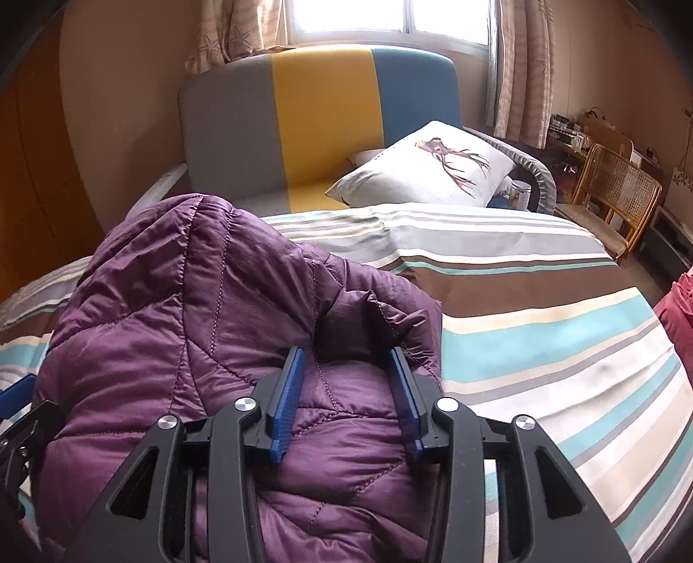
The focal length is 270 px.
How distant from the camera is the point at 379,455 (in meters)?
0.084

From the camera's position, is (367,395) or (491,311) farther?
(491,311)

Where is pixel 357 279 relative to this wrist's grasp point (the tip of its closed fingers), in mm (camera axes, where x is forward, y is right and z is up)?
(12, 4, 41)

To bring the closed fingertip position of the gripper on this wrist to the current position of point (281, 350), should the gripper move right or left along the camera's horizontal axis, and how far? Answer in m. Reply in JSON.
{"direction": "left", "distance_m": 0.031}

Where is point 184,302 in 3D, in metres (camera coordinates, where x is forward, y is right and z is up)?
(0.109, -0.077, -0.007)

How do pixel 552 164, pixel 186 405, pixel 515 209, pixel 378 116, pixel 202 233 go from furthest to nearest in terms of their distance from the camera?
1. pixel 552 164
2. pixel 378 116
3. pixel 515 209
4. pixel 202 233
5. pixel 186 405

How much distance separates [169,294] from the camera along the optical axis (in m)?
0.110

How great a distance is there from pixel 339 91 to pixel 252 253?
0.926 metres

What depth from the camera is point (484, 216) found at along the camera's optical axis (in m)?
0.321

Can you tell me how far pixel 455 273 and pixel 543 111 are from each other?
1.334 metres

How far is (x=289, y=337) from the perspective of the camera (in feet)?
0.394

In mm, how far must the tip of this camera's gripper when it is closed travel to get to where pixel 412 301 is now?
46

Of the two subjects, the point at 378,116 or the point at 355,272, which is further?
the point at 378,116

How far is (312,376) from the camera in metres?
0.117

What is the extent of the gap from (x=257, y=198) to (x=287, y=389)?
0.875m

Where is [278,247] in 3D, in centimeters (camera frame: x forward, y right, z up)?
(12.6, -3.3, 2.0)

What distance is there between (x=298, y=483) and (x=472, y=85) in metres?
1.556

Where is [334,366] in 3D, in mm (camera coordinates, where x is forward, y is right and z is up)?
(123, -6, -37)

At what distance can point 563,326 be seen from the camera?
7.52 inches

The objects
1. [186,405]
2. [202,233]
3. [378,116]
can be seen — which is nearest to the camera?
[186,405]

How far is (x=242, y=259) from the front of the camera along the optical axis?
119 mm

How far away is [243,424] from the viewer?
69 millimetres

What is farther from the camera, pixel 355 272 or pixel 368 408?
pixel 355 272

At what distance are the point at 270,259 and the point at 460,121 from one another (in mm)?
1134

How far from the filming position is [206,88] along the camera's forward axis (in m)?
0.650

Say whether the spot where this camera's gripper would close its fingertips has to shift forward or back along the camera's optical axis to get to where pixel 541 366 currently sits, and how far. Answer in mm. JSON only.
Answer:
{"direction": "forward", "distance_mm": 34}

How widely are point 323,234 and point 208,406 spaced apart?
0.226 meters
